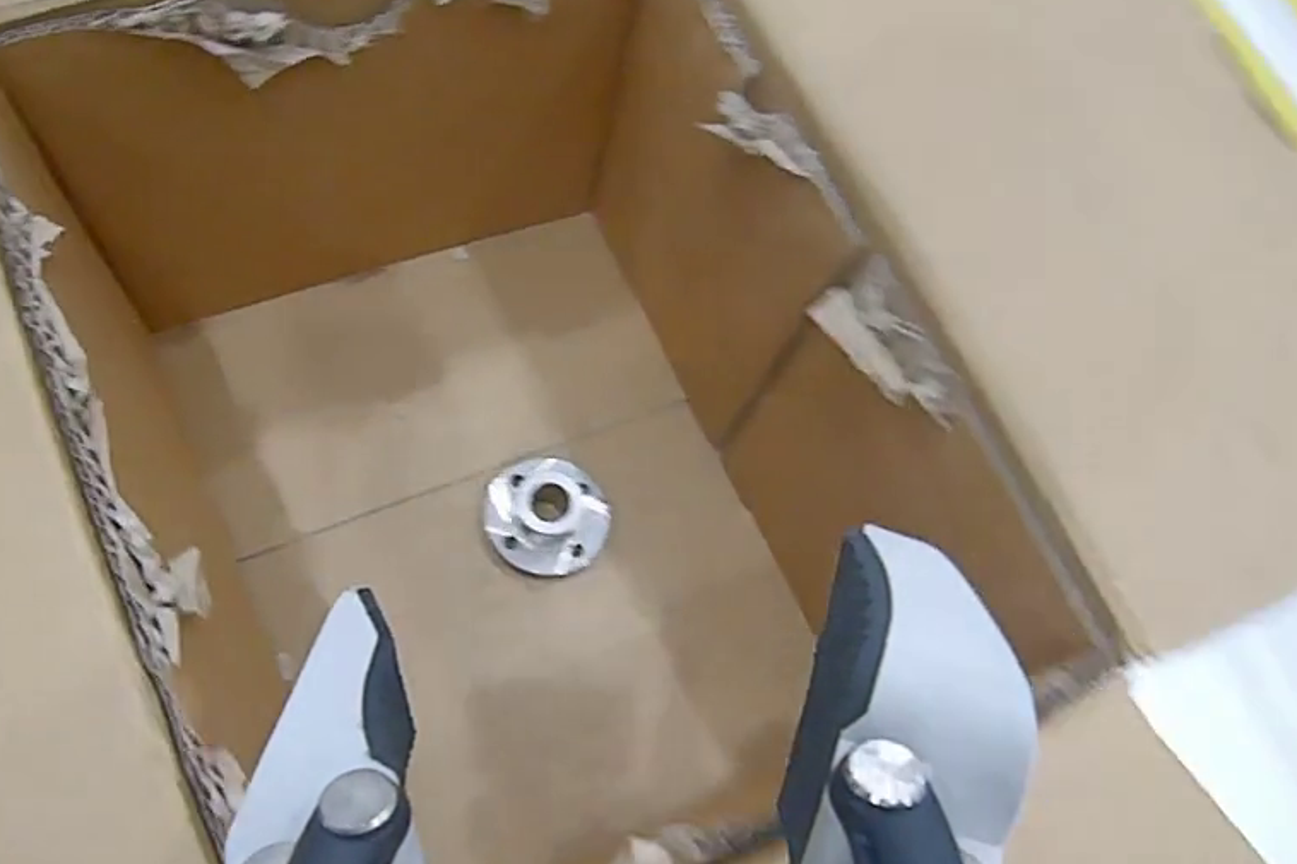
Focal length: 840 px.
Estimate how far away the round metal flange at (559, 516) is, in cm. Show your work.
True size: about 5.6 cm
Edge pixels: (483, 516), (610, 516)
Size in the image = 610 - 483 = 127 px
Distance from the camera = focal length * true size / size in the image = 840 * 5.6 / 127 = 37.0 cm
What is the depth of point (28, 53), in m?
0.233
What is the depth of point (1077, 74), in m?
0.258
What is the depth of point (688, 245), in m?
0.354
